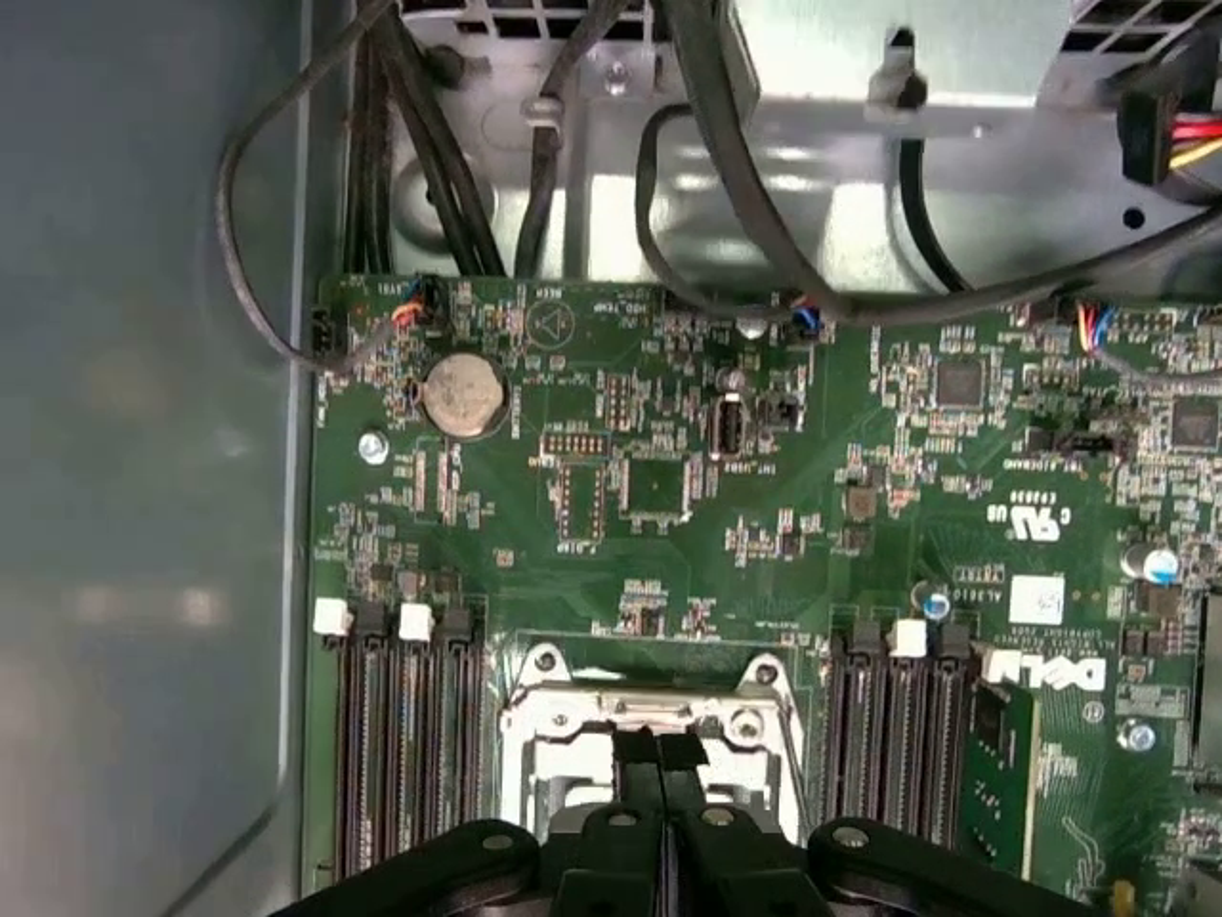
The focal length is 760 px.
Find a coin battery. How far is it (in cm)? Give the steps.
Location: (463, 394)
Edges: (435, 363), (497, 425)
Apparent span = √((497 - 435)² + (425 - 363)²) = 88 px
Actual span ≈ 2.1 cm
Depth = focal length × actual span / apparent span = 760 × 2.1 / 88 = 18.1 cm
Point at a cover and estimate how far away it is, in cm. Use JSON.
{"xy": [650, 717], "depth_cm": 18.4}
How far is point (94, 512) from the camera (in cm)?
12.1
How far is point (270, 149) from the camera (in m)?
0.17
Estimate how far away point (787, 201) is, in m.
0.20
